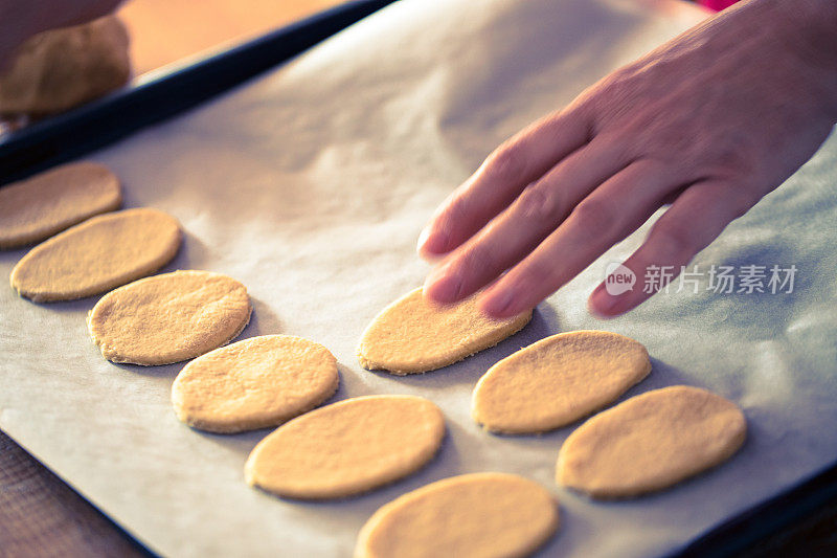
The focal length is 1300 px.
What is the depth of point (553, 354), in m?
0.492
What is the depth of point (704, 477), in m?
0.435
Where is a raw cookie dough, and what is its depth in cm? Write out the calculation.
Location: (346, 448)
Edges: (246, 473), (443, 421)
Size in pixels = sqrt((443 - 246)**2 + (473 - 421)**2) = 204 px
True size ~ 7.2 cm
Depth = focal length * true size / size in pixels = 1300 * 7.2 / 204 = 45.9 cm
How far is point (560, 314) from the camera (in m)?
0.532
